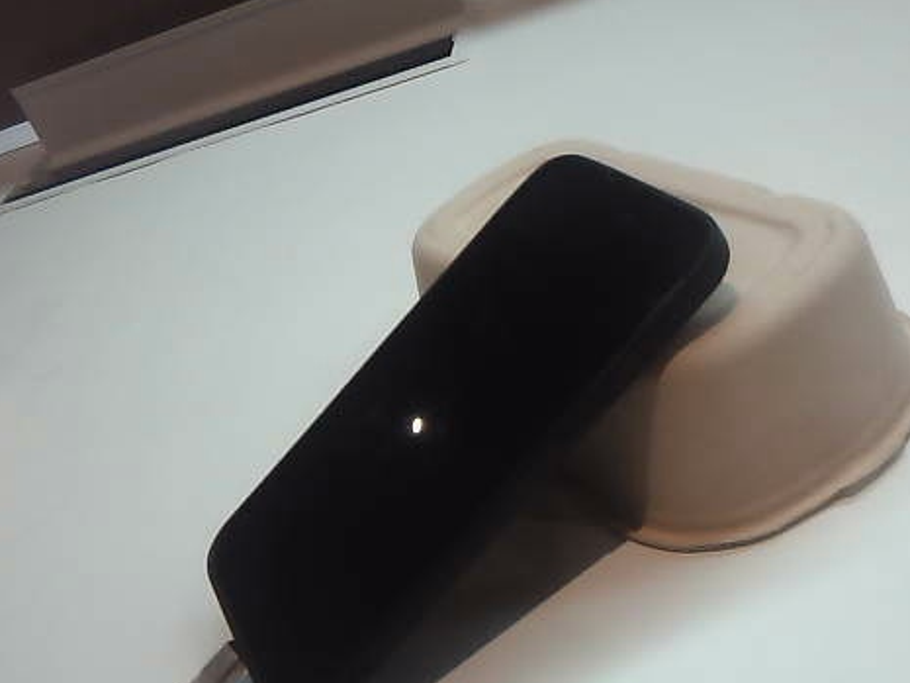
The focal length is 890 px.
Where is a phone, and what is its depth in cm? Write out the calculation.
Position in the image: (588, 269)
Edge pixels: (245, 663), (656, 191)
Span in pixels = sqrt((656 - 245)^2 + (663 - 191)^2) = 626 px
True span: about 16.4 cm
Distance from the camera = focal length * true span / span in pixels = 890 * 16.4 / 626 = 23.3 cm
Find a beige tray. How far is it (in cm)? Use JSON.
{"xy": [797, 384], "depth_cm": 22.6}
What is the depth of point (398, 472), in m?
0.236
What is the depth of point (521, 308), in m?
0.238
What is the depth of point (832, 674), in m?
0.203
